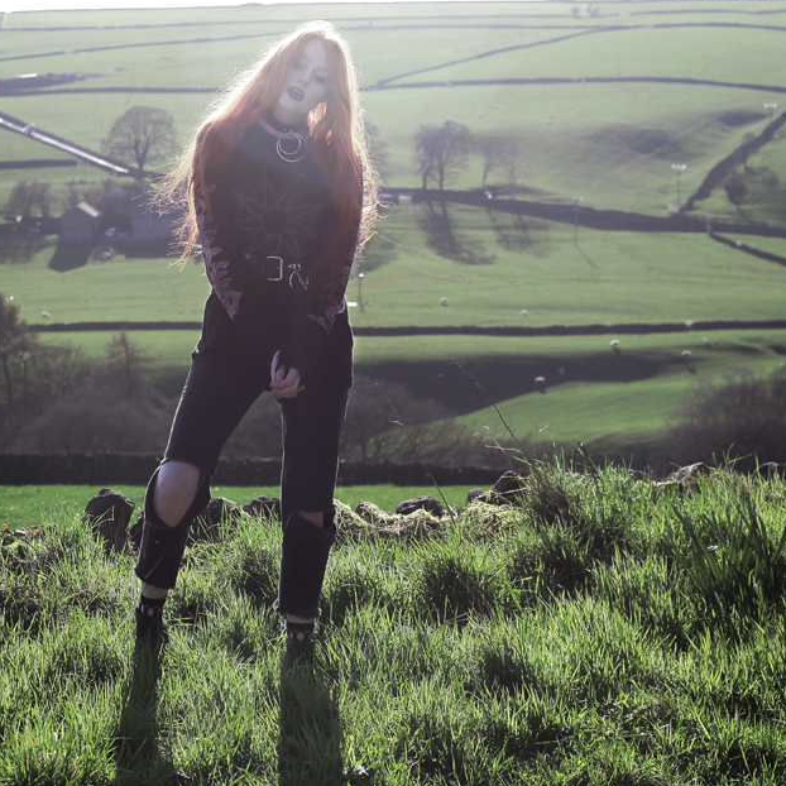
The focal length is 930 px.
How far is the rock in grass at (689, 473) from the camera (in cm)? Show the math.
Edge pixels: (663, 480), (710, 469)
True size: about 30.4 cm
Size in pixels = sqrt((710 - 663)^2 + (480 - 469)^2) = 48 px
Distance = focal length * true size / size in pixels = 930 * 30.4 / 48 = 589.0 cm
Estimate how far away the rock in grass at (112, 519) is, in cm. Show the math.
Edge pixels: (109, 488), (109, 548)
True size: about 33.4 cm
Size in pixels = 548 - 488 = 60 px
Distance = focal length * true size / size in pixels = 930 * 33.4 / 60 = 517.7 cm
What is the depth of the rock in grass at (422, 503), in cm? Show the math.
Edge pixels: (396, 508), (444, 511)
True size: about 31.7 cm
Size in pixels = sqrt((444 - 396)^2 + (511 - 508)^2) = 48 px
Distance = focal length * true size / size in pixels = 930 * 31.7 / 48 = 614.2 cm
